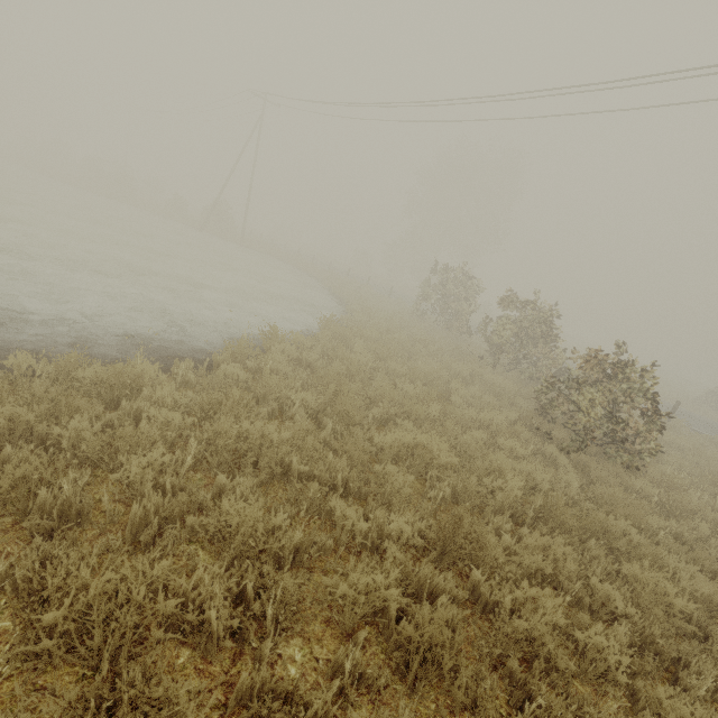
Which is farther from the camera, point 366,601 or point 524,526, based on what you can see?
point 524,526

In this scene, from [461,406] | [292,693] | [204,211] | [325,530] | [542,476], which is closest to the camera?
[292,693]

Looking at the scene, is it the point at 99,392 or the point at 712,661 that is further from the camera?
the point at 99,392

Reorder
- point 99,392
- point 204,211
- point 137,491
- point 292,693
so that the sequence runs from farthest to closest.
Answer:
point 204,211, point 99,392, point 137,491, point 292,693

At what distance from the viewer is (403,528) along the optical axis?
12.5 feet

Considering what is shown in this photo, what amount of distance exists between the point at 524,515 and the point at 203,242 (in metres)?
27.2

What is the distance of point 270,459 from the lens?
4234mm

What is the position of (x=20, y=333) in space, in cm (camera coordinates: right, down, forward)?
(-554, -41, 588)

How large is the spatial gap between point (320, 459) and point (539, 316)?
10.6 metres

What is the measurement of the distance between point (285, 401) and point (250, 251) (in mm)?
27228

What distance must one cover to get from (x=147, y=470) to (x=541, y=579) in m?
4.43

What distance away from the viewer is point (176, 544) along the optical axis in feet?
10.5

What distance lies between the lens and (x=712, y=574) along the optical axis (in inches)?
202

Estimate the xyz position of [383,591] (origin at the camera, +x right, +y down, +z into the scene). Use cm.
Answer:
(19, 179, 275)

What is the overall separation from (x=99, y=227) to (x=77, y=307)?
568 inches

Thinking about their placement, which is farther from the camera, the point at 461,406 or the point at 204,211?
the point at 204,211

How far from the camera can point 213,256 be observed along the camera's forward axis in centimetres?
2181

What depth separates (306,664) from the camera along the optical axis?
2.65 meters

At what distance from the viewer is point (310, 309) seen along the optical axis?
15773mm

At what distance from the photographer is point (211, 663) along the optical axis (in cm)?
247

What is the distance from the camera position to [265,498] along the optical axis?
386 cm

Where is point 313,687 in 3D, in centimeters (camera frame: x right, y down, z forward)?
(-31, 227, 248)
